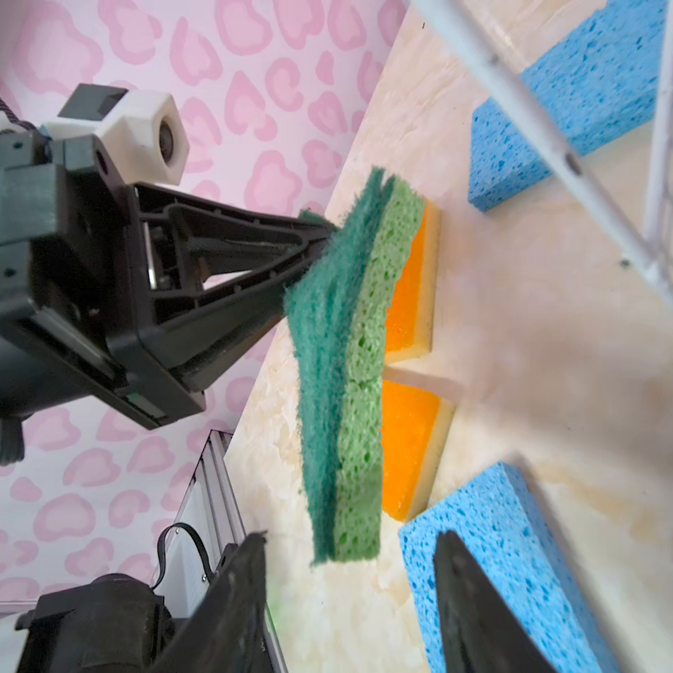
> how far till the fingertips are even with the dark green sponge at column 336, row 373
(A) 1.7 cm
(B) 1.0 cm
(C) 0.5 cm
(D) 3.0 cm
D
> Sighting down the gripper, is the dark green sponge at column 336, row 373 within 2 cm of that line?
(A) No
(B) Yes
A
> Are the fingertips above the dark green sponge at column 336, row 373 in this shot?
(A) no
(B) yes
A
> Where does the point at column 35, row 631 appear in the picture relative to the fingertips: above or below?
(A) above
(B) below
B
